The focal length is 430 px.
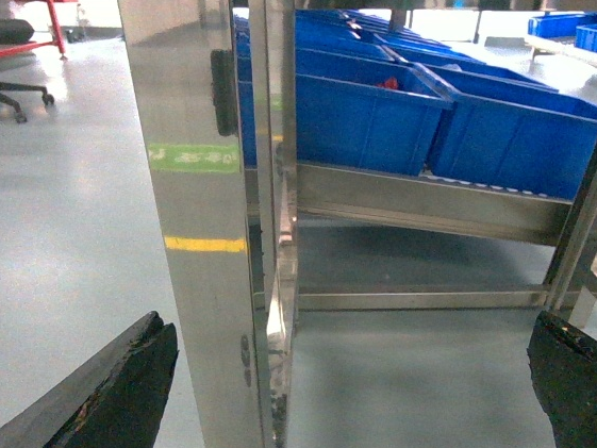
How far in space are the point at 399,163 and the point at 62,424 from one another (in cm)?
84.4

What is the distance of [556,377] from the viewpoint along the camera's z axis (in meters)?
0.087

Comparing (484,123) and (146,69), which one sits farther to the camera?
(484,123)

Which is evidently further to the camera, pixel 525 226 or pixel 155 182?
pixel 525 226

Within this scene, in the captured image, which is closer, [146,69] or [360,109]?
[146,69]

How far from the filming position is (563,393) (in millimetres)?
85

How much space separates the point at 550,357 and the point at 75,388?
9.3cm

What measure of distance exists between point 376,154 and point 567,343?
0.789 m

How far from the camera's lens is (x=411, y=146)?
0.842 metres

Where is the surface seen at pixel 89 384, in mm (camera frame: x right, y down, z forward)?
(-36, 28, 74)

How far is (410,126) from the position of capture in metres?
0.820

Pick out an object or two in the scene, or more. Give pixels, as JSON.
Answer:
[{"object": "steel post", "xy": [199, 235]}]

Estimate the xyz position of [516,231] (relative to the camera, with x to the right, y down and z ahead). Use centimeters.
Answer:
(45.9, 1.6, 88.7)

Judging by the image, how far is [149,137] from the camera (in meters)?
0.158

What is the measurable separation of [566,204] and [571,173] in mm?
76

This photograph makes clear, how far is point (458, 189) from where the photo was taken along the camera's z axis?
0.835 metres

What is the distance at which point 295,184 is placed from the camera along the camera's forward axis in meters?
0.811

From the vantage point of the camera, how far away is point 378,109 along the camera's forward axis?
2.628ft
